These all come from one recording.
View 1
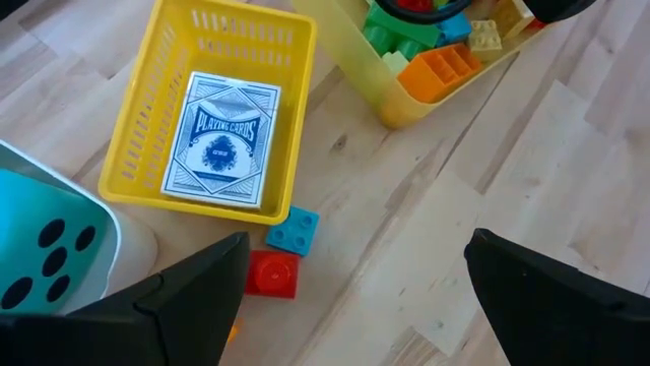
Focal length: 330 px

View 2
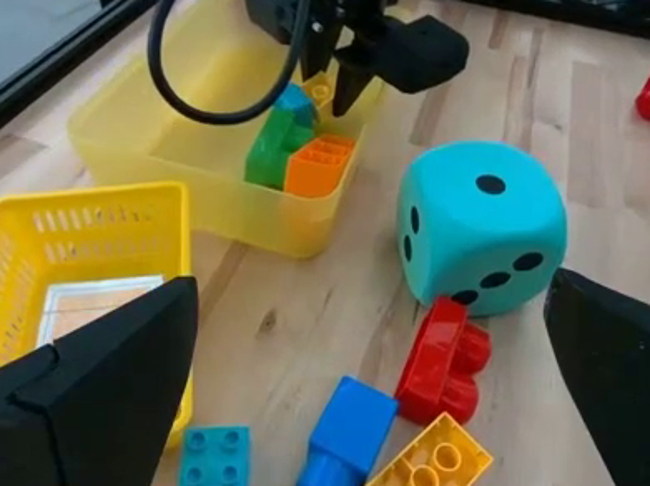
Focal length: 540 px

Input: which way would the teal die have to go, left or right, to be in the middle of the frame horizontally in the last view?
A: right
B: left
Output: B
